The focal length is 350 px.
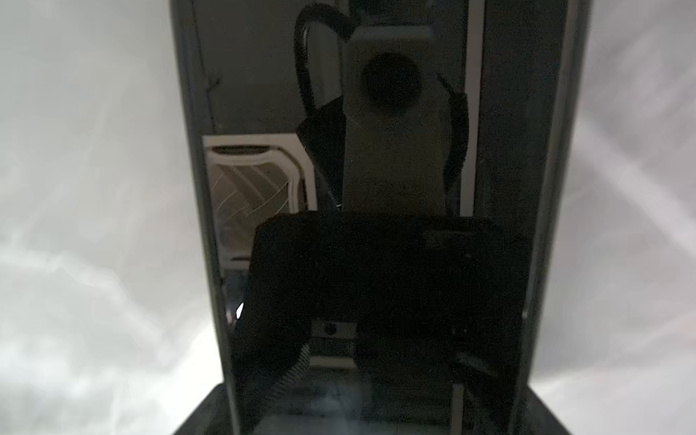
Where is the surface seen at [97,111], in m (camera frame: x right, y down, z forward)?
(-0.058, -0.023, 0.083)

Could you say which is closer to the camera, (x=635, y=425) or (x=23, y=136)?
(x=23, y=136)

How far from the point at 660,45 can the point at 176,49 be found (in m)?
0.11

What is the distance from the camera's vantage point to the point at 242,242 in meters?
0.08

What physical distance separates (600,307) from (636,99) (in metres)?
0.05

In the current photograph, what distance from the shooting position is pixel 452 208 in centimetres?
7.7

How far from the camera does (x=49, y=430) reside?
109 millimetres

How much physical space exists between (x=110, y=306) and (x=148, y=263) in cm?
1.7

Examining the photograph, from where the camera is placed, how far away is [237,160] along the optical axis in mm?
80

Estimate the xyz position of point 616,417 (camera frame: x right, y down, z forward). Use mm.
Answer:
(82, 57, 105)

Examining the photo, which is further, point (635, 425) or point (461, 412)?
point (635, 425)

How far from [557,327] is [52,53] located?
0.14 metres

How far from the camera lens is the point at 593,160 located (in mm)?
83

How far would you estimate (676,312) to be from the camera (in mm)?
94

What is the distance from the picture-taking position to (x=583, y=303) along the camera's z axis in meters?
0.09

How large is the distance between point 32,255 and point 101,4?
61 mm

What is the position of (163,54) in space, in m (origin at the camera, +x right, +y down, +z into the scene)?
(-0.041, -0.034, 0.079)

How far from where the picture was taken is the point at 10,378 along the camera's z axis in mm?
104

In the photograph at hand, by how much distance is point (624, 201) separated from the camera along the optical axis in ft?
0.28

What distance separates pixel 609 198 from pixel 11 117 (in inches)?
5.72
